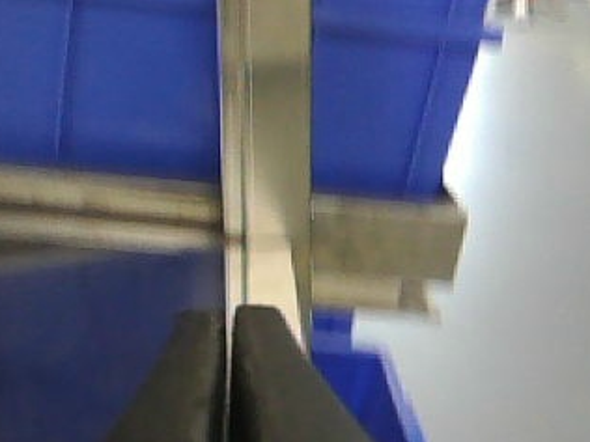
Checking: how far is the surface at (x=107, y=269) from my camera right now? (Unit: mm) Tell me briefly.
In this image, the depth of the surface at (x=107, y=269) is roughly 646mm.

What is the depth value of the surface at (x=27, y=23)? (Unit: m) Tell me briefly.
From the viewpoint of this photo, the surface at (x=27, y=23) is 0.693m away.

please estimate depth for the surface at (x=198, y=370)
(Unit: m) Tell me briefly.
The z-distance from the camera to the surface at (x=198, y=370) is 0.099m.

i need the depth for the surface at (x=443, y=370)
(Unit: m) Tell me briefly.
From the lens, the surface at (x=443, y=370) is about 1.938m away.

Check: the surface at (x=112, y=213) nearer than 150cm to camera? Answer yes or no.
yes

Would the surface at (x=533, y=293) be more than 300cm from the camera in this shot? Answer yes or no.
no

